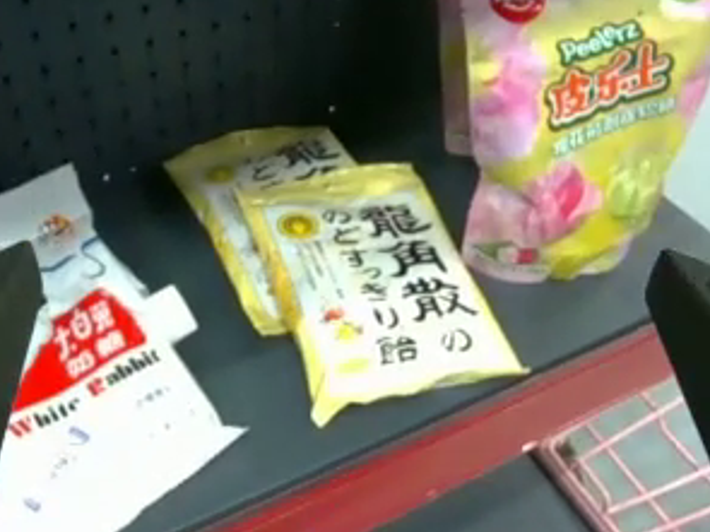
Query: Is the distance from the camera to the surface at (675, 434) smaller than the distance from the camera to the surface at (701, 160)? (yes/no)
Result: Yes
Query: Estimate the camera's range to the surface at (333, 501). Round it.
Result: 44 cm
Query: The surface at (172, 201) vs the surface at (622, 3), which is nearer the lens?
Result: The surface at (622, 3)
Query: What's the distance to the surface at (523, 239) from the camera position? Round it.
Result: 52 cm
